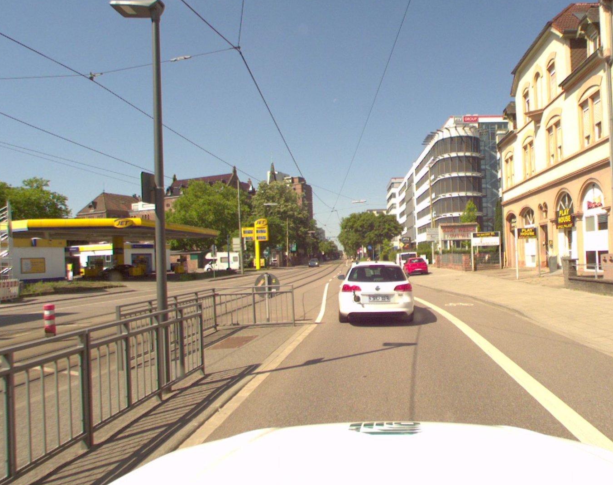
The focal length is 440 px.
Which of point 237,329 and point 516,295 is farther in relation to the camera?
point 516,295

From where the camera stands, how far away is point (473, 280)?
2197 centimetres

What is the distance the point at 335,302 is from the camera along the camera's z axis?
15.2 metres

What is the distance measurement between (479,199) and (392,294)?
205 feet

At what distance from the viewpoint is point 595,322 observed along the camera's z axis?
8.17 meters

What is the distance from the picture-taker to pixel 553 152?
22152 millimetres

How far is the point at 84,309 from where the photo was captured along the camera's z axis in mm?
18097

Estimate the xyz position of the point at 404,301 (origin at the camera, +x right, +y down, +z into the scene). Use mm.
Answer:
(2116, 1221, 9007)

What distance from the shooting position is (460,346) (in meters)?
6.88

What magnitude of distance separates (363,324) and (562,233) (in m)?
16.9

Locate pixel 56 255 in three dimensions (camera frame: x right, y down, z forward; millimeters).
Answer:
(-20593, 1190, 41402)

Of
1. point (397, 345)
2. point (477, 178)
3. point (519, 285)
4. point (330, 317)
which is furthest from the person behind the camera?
point (477, 178)

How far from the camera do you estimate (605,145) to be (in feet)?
54.0

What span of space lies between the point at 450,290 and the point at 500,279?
13.3 ft

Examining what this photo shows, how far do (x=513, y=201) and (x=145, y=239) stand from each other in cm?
4664

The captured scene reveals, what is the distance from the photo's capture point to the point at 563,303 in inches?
431

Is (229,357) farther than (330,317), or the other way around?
(330,317)

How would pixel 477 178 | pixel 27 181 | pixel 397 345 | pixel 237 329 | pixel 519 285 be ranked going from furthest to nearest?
pixel 27 181 > pixel 477 178 > pixel 519 285 > pixel 237 329 > pixel 397 345

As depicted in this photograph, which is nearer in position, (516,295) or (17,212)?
(516,295)

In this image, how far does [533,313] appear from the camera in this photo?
10167 millimetres

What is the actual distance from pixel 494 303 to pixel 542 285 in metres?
4.67

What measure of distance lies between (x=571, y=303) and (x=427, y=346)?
587 centimetres

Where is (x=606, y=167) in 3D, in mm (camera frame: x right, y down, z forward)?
(12395, -3064, 16384)
